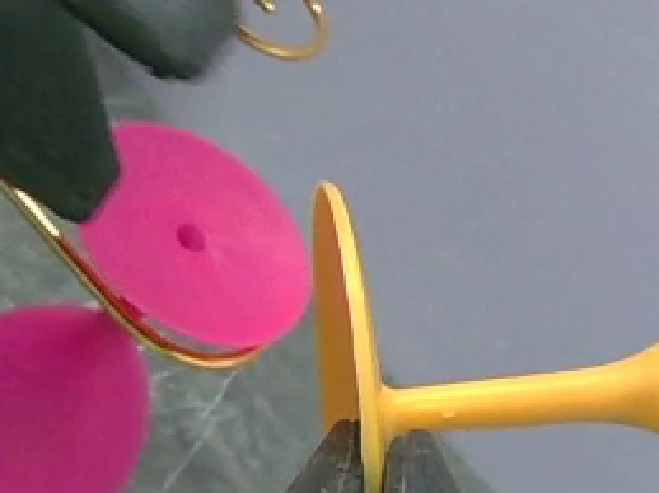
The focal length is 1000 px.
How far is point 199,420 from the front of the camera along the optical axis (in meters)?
0.638

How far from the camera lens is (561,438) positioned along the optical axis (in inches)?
28.70

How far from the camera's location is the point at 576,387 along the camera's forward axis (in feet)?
0.528

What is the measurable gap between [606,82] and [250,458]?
12.94 inches

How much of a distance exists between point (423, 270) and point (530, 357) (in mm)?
101

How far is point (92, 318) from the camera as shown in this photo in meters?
0.317

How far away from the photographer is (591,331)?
68.4 cm

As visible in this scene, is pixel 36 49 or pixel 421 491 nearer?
pixel 421 491

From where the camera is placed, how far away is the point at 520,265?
2.281 ft

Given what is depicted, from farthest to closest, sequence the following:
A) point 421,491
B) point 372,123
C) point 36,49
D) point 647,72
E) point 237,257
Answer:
point 372,123, point 647,72, point 237,257, point 36,49, point 421,491

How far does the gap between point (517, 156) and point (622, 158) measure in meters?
0.071

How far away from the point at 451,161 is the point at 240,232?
1.357 feet

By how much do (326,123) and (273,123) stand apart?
45 mm

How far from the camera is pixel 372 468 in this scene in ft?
0.406

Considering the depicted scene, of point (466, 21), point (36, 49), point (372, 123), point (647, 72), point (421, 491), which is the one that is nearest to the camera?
point (421, 491)

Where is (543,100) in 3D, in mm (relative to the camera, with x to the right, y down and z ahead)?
(139, -94, 646)

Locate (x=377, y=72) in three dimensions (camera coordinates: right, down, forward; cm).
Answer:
(3.5, -11.9, 70.0)

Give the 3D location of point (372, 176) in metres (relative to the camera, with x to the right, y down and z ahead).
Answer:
(0.033, -0.050, 0.731)

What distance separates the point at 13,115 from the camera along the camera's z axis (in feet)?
0.539

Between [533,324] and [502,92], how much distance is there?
16.6 cm

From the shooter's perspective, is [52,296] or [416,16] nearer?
[52,296]

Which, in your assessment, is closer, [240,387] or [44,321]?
[44,321]

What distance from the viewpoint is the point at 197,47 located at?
0.121 m
